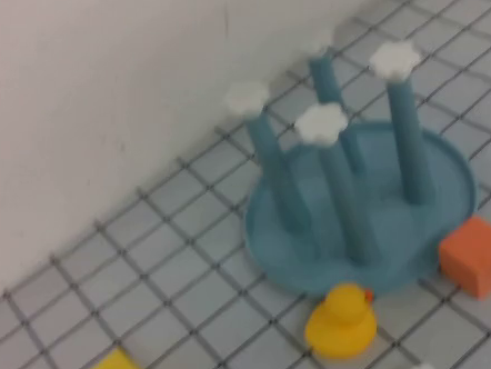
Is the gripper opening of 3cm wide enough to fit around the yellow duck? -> no
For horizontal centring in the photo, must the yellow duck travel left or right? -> left
